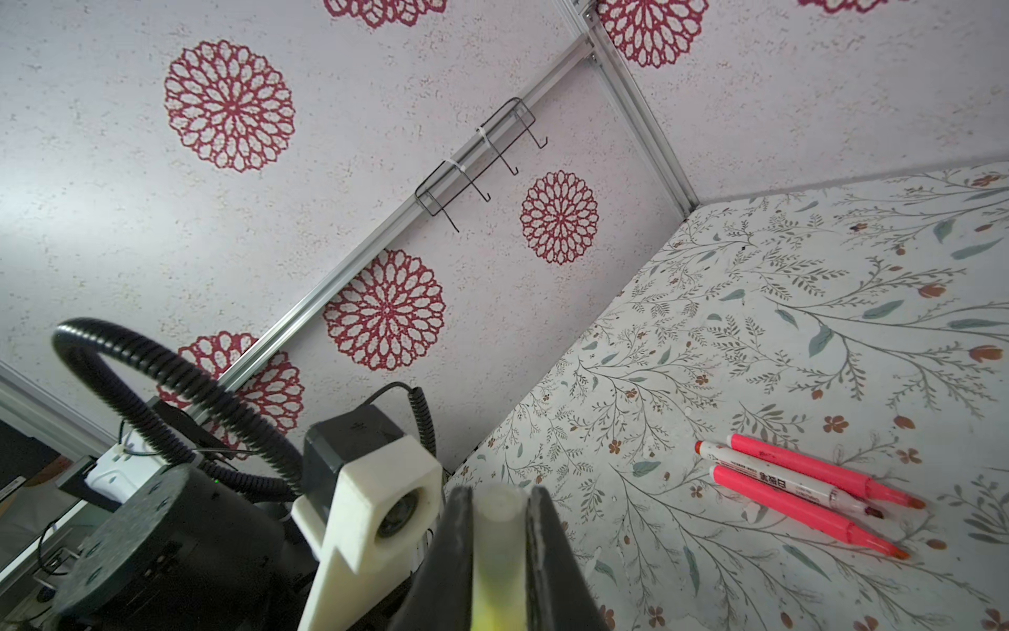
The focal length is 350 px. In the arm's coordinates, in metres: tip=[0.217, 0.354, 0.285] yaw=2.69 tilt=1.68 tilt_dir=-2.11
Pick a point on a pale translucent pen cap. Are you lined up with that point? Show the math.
Pale translucent pen cap: pixel (501, 546)
Spot straight below the gripper: (497, 508)
Offset right in the image ≈ -0.001 m
Offset up in the image ≈ -0.010 m
Image right, in the arm's axes = (cos(yaw), sin(yaw)) = (cos(2.69), sin(2.69)) = (-0.900, 0.436)
Image up, in the arm's axes = (-sin(yaw), cos(yaw)) = (-0.436, -0.900)
Move = offset right × image right + offset up × image up = -0.001 × (-0.900, 0.436) + (-0.010) × (-0.436, -0.900) = (0.005, 0.009) m
Target = tip + move = (0.217, 0.354) + (0.005, 0.009) = (0.222, 0.363) m
Length of the move = √(0.005² + 0.009²) = 0.010 m
Lined up (within 0.02 m)? 0.010 < 0.02, so yes
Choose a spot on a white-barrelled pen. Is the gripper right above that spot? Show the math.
White-barrelled pen: pixel (781, 481)
Spot straight below the gripper: (497, 508)
Offset right in the image ≈ 0.085 m
Offset up in the image ≈ 0.147 m
Image right, in the arm's axes = (cos(yaw), sin(yaw)) = (cos(2.69), sin(2.69)) = (-0.900, 0.436)
Image up, in the arm's axes = (-sin(yaw), cos(yaw)) = (-0.436, -0.900)
Move = offset right × image right + offset up × image up = 0.085 × (-0.900, 0.436) + 0.147 × (-0.436, -0.900) = (-0.141, -0.095) m
Target = tip + move = (0.217, 0.354) + (-0.141, -0.095) = (0.076, 0.259) m
Length of the move = √((-0.141)² + (-0.095)²) = 0.170 m
Lined up (within 0.02 m)? 0.170 ≥ 0.02, so no
